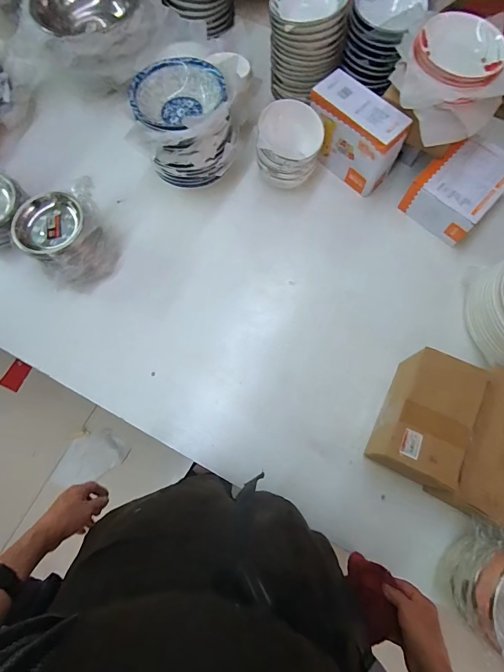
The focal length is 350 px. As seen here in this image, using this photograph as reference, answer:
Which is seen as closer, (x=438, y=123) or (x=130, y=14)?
(x=438, y=123)

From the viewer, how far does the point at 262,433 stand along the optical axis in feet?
2.588

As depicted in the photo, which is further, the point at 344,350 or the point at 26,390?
the point at 26,390

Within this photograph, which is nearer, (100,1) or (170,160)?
(170,160)

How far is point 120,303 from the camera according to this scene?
86.5 centimetres

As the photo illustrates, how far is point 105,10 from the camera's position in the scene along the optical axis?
0.945 m

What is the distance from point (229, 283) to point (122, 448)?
0.753 m

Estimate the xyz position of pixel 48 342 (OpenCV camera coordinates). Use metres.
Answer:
(-0.479, 0.016, 0.833)

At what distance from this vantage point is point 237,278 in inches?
34.56

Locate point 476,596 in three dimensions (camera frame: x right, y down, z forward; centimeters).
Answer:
(34.0, 39.4, 53.5)

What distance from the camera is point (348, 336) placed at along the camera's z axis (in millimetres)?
830

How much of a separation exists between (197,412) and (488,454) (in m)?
0.574

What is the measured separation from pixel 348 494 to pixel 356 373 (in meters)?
0.257

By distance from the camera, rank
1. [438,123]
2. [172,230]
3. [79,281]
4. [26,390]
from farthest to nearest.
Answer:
[26,390], [172,230], [79,281], [438,123]

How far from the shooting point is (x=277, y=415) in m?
0.802

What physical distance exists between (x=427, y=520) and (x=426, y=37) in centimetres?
97.1

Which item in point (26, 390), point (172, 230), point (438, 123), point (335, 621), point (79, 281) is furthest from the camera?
point (26, 390)

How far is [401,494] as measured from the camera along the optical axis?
725 mm

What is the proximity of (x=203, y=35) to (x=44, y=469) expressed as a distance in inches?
59.08

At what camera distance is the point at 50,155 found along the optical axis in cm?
99.4

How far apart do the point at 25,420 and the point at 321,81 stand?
4.913 ft

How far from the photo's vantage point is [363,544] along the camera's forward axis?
717mm

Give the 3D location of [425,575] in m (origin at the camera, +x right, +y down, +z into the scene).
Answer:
(0.346, 0.476, 0.703)
